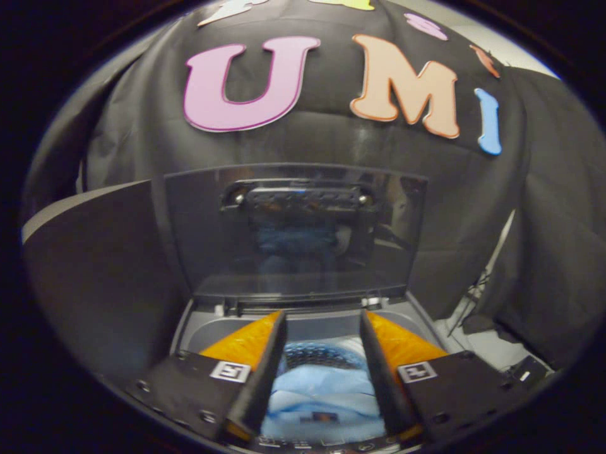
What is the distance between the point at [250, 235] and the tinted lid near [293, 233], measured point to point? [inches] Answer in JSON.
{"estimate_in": 2.2}
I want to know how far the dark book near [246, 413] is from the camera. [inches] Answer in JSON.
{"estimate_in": null}
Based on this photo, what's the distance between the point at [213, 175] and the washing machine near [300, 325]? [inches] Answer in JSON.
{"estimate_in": 10.4}
